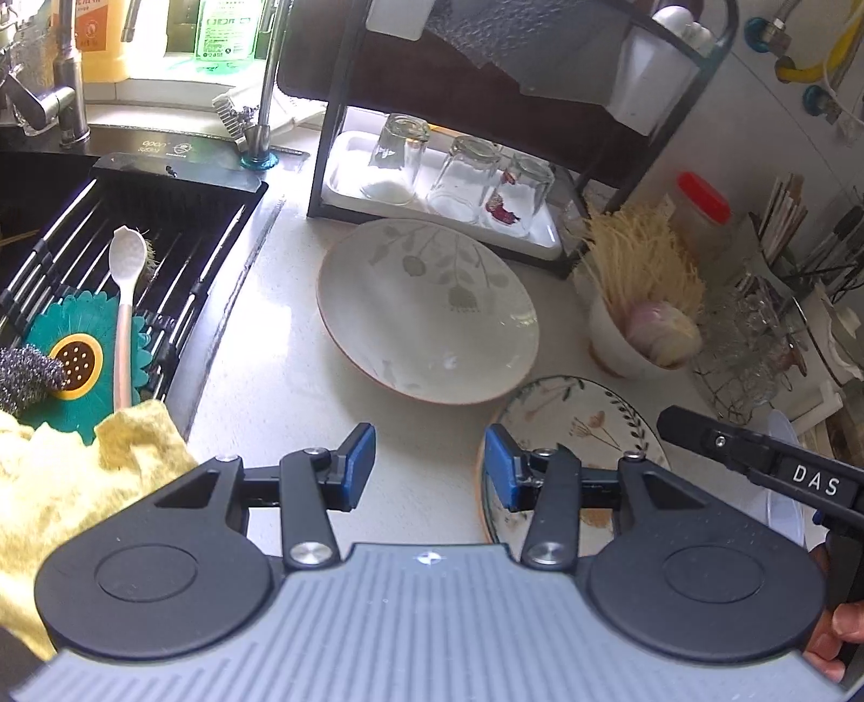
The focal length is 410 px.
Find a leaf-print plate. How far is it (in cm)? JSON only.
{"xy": [415, 301], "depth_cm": 34.5}
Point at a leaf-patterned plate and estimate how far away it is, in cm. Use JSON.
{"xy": [577, 413], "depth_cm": 30.2}
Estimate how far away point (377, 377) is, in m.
0.256
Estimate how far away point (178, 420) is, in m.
0.223
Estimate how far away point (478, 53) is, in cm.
26.1
